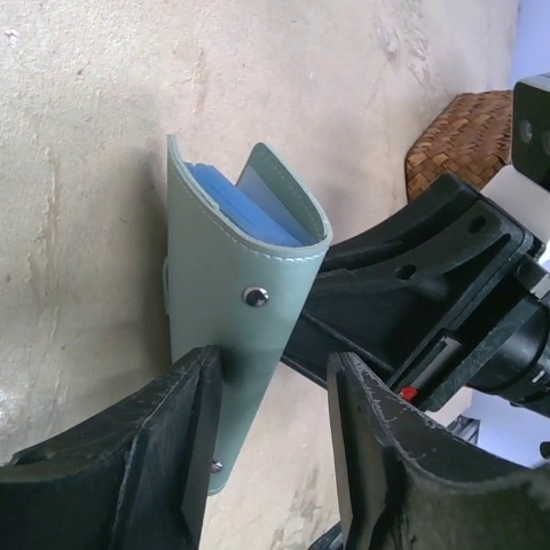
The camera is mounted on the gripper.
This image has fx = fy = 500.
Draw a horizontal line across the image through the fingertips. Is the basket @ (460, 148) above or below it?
The basket @ (460, 148) appears above the fingertips in the image.

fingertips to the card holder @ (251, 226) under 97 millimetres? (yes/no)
yes

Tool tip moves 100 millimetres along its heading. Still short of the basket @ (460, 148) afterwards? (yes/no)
yes

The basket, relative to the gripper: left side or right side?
Right, no doubt.

